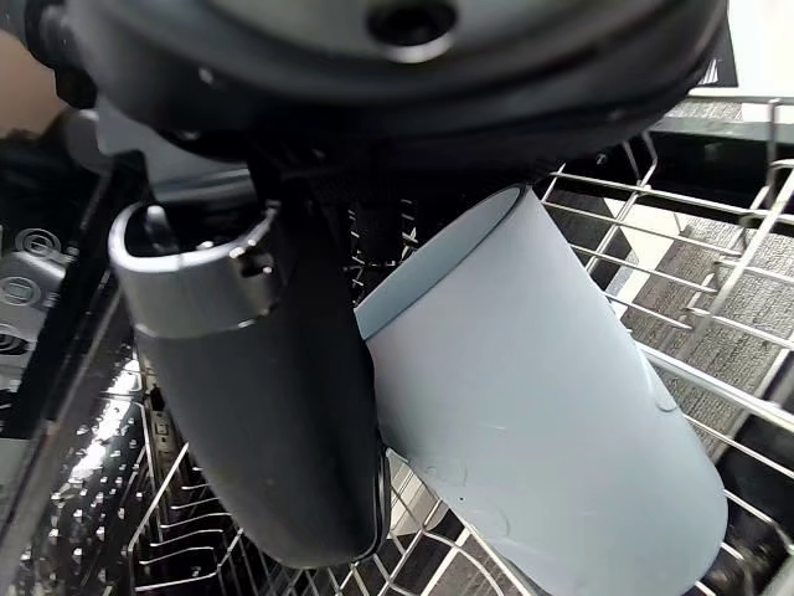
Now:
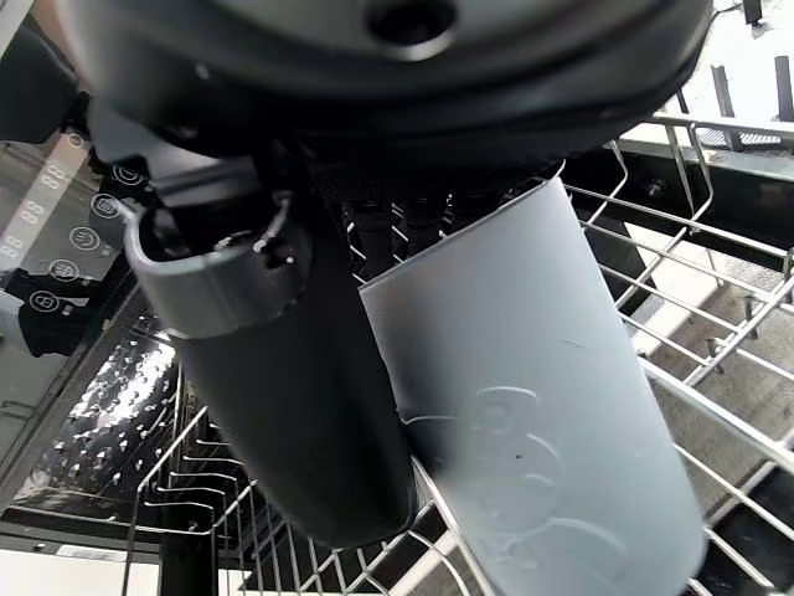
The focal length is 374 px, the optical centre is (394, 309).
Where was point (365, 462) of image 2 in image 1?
on the gripper
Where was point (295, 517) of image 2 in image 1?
on the gripper
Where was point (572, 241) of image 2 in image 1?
moved
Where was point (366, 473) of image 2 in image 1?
on the gripper
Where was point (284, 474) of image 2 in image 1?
on the gripper
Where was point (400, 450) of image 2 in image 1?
on the gripper
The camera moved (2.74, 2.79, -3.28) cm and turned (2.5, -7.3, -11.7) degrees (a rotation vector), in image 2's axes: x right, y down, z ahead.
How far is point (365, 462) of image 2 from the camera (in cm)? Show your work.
Match in image 1: it moves with the camera, so can't triangulate
Depth ≈ 7.7 cm
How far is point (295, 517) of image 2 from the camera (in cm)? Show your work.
Match in image 1: it moves with the camera, so can't triangulate
Depth ≈ 8.3 cm
